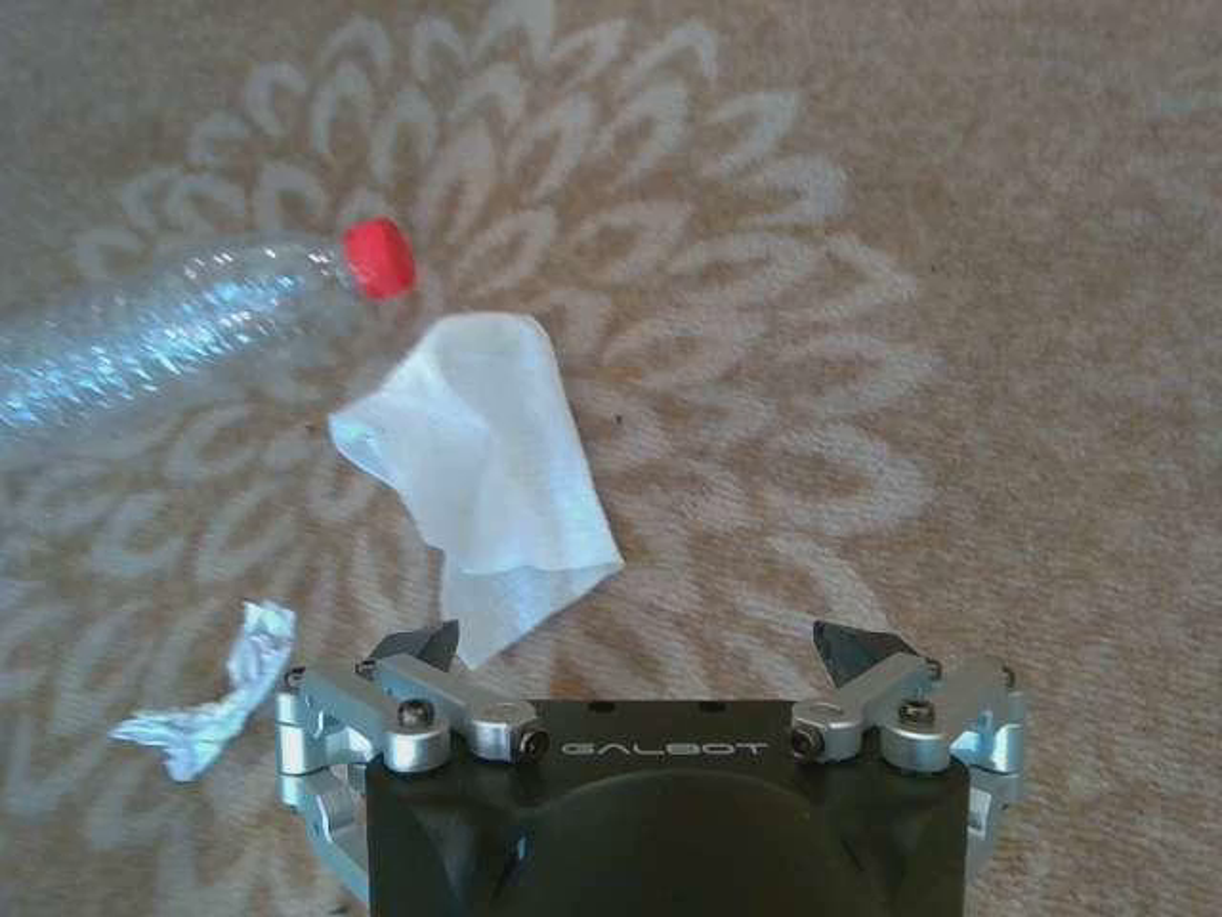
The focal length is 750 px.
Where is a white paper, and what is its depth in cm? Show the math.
Location: (468, 428)
Edge pixels: (416, 347), (567, 604)
Apparent size = √((567 − 416)² + (604 − 347)²) = 298 px
Actual size ≈ 11.2 cm
Depth = focal length × actual size ÷ apparent size = 750 × 11.2 ÷ 298 = 28.2 cm
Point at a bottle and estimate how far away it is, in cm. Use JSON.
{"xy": [252, 310], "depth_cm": 36.6}
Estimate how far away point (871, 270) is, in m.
0.30
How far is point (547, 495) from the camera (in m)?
0.29
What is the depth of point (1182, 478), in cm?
25.2
